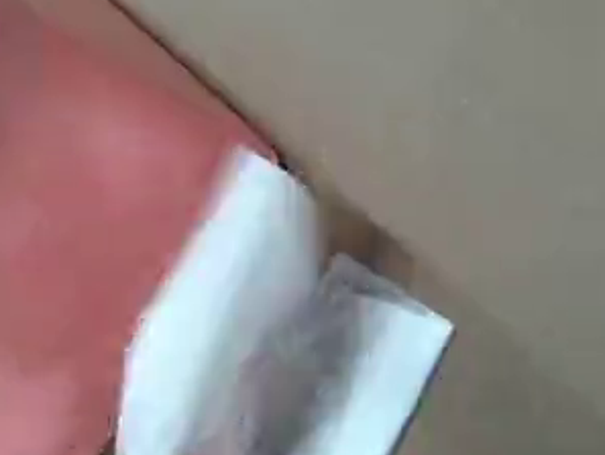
Q1. closer to camera: the point at (x=84, y=227) or the point at (x=406, y=103)?
A1. the point at (x=84, y=227)

Q2. What's the camera's distance to the point at (x=447, y=31)?
A2. 19.7 cm

Q3. the camera and the point at (x=557, y=354) more than 30 cm apart? Answer yes or no.
A3. no

Q4. how far away is the point at (x=70, y=249) from the camera in this shot
A4. 17.3 cm

Q5. Please tell me the depth of the point at (x=363, y=429) as seen from the camera.
A5. 18.3 cm

Q6. I need the actual distance from the point at (x=84, y=227) to the point at (x=363, y=429), not the on-screen one.
A6. 7.9 cm

Q7. What's the camera depth reading for the point at (x=420, y=198)?
A7. 19.1 cm

